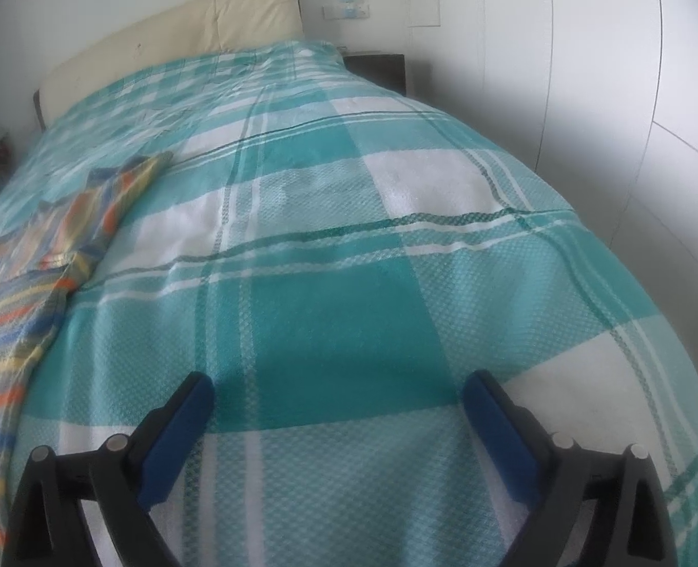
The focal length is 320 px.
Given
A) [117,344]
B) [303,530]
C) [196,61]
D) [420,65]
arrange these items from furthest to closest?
[420,65], [196,61], [117,344], [303,530]

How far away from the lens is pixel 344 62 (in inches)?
46.88

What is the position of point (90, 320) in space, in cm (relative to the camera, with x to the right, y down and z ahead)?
(-14.6, 2.1, 13.3)

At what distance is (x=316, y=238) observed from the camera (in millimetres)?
159

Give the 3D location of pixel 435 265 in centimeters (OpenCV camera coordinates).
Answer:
(3.9, -0.8, 13.9)

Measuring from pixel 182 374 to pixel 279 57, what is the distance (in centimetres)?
131.7

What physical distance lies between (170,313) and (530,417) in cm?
15.2

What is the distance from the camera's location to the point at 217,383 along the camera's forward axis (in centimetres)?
10.9

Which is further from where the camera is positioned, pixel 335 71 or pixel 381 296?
pixel 335 71

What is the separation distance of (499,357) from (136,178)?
13.07 inches

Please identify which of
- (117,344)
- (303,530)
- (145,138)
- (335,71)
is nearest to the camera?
(303,530)

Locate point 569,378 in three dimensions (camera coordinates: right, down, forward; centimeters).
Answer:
(8.0, 3.4, 9.0)

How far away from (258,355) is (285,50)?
1410 millimetres

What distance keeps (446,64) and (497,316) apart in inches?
63.20

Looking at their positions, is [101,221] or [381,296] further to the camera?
[101,221]

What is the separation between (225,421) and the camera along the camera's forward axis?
0.324 ft

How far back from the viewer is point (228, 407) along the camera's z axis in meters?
0.103

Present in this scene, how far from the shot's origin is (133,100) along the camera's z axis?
979 mm

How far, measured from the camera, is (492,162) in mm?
206

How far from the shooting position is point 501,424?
72 mm

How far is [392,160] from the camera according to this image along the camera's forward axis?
20.8 cm

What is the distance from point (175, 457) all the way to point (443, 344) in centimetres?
9.7

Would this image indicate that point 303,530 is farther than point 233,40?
No
